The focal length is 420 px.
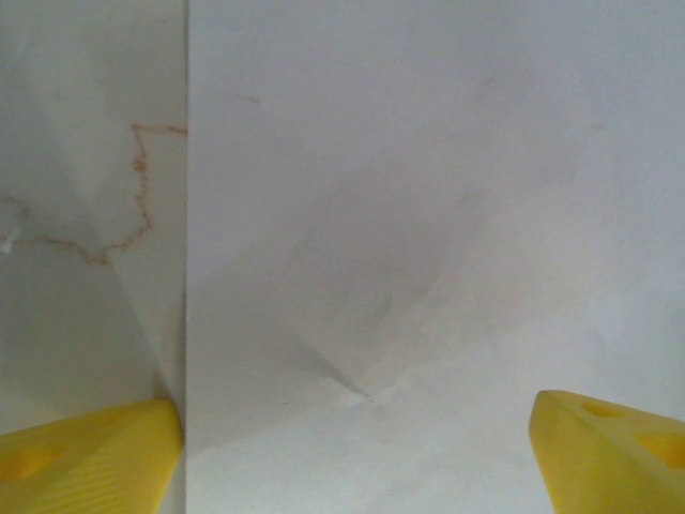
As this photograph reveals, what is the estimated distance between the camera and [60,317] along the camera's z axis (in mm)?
77

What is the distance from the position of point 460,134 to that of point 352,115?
0.081ft

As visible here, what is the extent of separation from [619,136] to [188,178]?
100 millimetres

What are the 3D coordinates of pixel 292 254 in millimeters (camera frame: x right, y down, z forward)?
(-10, 0, 87)

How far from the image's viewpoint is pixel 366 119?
3.23 inches

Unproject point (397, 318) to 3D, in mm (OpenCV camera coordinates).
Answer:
(13, 15, 100)

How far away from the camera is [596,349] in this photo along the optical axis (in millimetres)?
127

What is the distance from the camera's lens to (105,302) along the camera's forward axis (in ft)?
0.259

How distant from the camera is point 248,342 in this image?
91 millimetres

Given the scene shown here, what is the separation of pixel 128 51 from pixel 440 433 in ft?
0.378

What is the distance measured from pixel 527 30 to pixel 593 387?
0.354 feet

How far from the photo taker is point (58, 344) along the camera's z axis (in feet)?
0.258

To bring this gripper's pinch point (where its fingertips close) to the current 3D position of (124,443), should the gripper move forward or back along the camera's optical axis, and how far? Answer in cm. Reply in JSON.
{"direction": "back", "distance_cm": 2.0}

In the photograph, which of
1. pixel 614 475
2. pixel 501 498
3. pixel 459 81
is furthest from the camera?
pixel 501 498

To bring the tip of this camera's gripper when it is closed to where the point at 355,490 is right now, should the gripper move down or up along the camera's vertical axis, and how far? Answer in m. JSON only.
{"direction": "down", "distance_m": 0.030}

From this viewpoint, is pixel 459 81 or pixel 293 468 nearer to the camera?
pixel 459 81

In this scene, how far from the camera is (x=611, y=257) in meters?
0.115

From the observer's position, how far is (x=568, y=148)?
0.099 metres

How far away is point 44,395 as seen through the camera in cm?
8.1

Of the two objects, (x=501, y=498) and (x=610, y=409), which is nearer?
(x=610, y=409)

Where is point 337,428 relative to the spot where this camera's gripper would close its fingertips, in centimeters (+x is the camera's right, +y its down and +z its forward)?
(-0.3, 0.9, 1.3)

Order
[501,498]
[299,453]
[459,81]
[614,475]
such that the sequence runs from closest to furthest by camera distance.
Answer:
[614,475]
[459,81]
[299,453]
[501,498]

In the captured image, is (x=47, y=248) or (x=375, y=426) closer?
(x=47, y=248)

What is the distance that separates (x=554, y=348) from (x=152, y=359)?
4.18 inches

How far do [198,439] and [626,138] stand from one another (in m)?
0.125

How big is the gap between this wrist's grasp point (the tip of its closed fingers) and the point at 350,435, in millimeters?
19

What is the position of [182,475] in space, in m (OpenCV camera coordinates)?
(-0.037, 0.051, 0.097)
